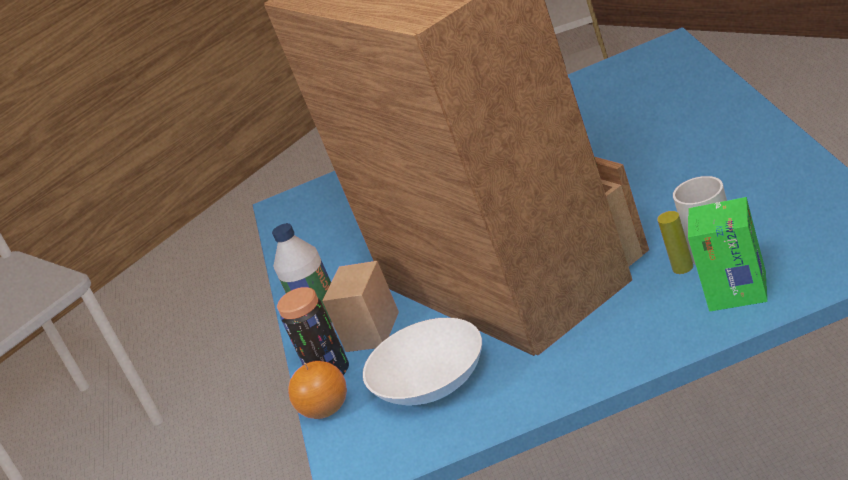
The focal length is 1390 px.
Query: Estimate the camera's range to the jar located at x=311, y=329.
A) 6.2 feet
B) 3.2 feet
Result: A) 6.2 feet
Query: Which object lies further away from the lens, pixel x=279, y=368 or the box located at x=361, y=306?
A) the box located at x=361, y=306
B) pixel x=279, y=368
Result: B) pixel x=279, y=368
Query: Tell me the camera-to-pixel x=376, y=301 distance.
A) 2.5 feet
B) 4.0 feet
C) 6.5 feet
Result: C) 6.5 feet
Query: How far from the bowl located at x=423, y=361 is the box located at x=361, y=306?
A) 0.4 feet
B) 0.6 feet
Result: A) 0.4 feet
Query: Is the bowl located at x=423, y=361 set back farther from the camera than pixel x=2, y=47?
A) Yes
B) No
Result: B) No
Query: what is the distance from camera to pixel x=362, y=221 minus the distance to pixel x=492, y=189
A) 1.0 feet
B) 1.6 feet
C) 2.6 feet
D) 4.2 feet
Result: A) 1.0 feet
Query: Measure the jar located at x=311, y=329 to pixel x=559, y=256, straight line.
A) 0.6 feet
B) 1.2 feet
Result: B) 1.2 feet
